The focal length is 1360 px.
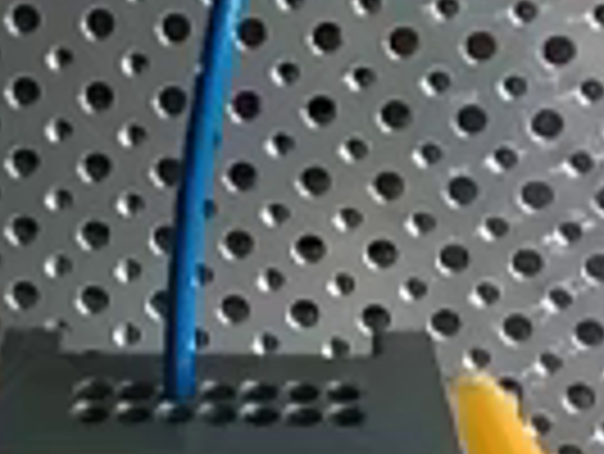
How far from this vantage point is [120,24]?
35.6cm

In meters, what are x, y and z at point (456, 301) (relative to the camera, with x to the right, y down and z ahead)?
(0.043, 0.021, 0.387)

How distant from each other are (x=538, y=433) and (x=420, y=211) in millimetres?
79

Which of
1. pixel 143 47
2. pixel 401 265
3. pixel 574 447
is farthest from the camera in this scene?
pixel 574 447

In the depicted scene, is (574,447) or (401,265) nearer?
(401,265)

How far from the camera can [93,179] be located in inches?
14.76

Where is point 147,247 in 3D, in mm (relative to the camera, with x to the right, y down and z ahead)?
(-43, 6, 380)

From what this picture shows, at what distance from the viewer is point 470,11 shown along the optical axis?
0.36 m

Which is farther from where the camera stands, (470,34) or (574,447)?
(574,447)

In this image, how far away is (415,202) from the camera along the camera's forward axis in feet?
1.23

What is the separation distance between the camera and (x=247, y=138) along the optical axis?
0.37 m

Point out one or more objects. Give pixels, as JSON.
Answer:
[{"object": "connector", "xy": [220, 429]}, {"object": "blue cable", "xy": [220, 88]}]

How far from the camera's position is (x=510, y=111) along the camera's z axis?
1.204 ft

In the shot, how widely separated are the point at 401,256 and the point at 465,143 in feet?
0.12

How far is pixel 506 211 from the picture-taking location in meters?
0.38

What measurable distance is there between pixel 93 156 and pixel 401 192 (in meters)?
0.09

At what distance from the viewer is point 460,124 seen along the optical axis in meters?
0.37

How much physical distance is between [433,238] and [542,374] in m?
0.05
